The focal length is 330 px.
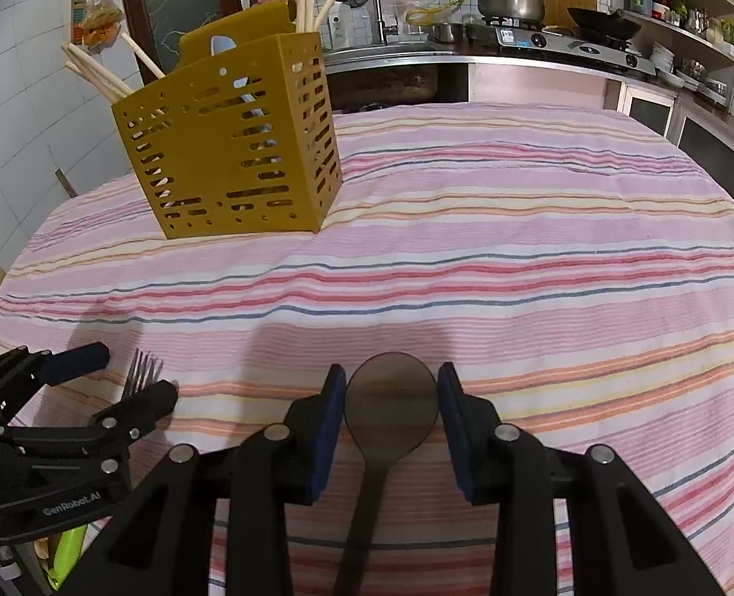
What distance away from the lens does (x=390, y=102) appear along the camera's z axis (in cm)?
90.5

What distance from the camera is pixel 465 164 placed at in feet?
0.784

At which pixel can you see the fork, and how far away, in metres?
[141,365], 0.161 metres

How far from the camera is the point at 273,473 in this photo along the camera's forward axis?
6.9 centimetres

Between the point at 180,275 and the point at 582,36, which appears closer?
the point at 180,275

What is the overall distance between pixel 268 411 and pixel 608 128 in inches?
17.09

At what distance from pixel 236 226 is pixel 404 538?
0.725ft

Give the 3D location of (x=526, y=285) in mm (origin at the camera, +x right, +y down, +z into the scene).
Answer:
(83, -6, 156)

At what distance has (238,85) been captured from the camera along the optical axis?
0.148m

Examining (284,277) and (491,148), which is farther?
(491,148)

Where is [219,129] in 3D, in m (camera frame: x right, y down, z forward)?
(-0.094, -0.104, 0.170)

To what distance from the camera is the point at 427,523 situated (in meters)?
0.096

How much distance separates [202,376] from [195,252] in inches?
4.42

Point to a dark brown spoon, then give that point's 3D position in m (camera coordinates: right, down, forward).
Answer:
(389, 405), at (0.008, 0.039, 0.114)

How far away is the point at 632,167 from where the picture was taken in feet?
0.712

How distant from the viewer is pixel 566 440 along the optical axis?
0.340 feet

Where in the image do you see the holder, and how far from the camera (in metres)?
(229,145), 0.178 metres

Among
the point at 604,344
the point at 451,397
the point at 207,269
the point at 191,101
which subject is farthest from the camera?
the point at 207,269

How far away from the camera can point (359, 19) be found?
3.207 feet

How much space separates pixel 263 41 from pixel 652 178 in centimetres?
33.3
